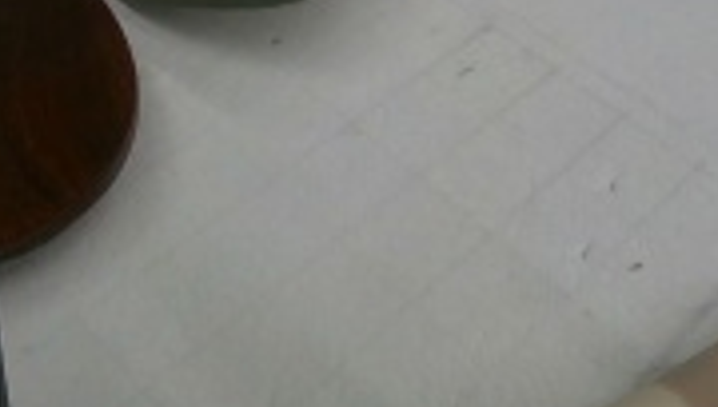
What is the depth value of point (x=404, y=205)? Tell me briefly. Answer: It's roughly 0.177 metres from the lens.
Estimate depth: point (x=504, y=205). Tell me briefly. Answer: Point (x=504, y=205) sits about 0.180 metres away.
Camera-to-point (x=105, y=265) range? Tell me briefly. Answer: 0.163 metres, roughly.
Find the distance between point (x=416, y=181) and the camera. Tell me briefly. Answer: About 0.181 metres from the camera.
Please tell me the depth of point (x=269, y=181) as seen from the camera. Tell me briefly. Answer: It's roughly 0.178 metres from the lens.
